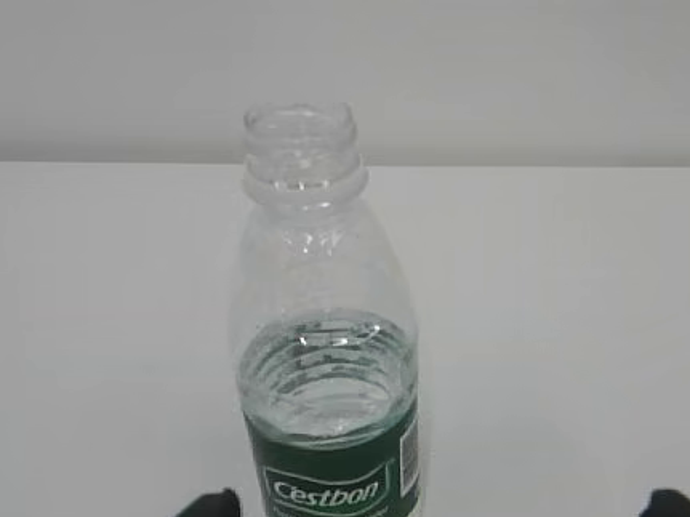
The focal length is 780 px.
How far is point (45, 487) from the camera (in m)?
0.34
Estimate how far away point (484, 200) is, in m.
0.52
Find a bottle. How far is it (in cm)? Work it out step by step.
Position in the image: (324, 327)
Edge pixels: (231, 346), (416, 342)
Size in pixels = √((416 - 231)² + (346 - 342)²) = 185 px
Actual size ≈ 5.8 cm
Depth = focal length × actual size / size in pixels = 780 × 5.8 / 185 = 24.5 cm
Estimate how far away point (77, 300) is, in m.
0.44
